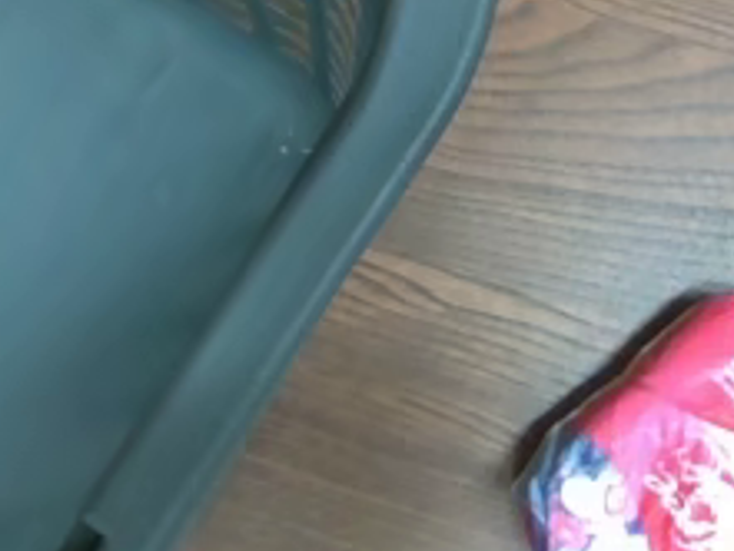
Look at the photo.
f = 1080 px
Q: Tell me how far into the scene the spot at pixel (327,114) sits, measured from the camera. Roughly is fine.
A: Maybe 0.44 meters.
Q: The spot at pixel (171,144) closer than 0.2 meters to the lens?
A: Nope.
Q: Out of the spot at pixel (732,516) and the spot at pixel (280,536), which is closer in?
A: Going with the spot at pixel (732,516).
Q: Please compute the straight-line distance between the spot at pixel (171,144) and the spot at pixel (327,114). Roughly is fine.
A: Around 0.07 meters.
Q: the depth at the spot at pixel (107,157)? Roughly is fine.
A: About 0.45 meters from the camera.
Q: For this image, determine the depth of the spot at pixel (436,330). Roughly is fine.
A: Depth: 0.46 meters.
